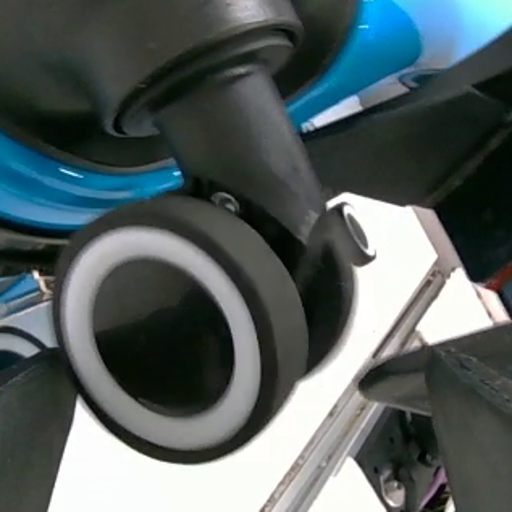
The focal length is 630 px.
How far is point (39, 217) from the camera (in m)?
0.176
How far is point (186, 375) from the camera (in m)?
0.126
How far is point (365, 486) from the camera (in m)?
0.456
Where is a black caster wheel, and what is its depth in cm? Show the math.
Position in the image: (181, 320)
Edges: (131, 206), (234, 450)
Size in pixels = sqrt((234 - 131)**2 + (450 - 206)**2) = 265 px
True size ~ 5.1 cm
Depth = focal length * true size / size in pixels = 630 * 5.1 / 265 = 12.1 cm
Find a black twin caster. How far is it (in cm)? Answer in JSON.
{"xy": [131, 31], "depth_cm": 11.8}
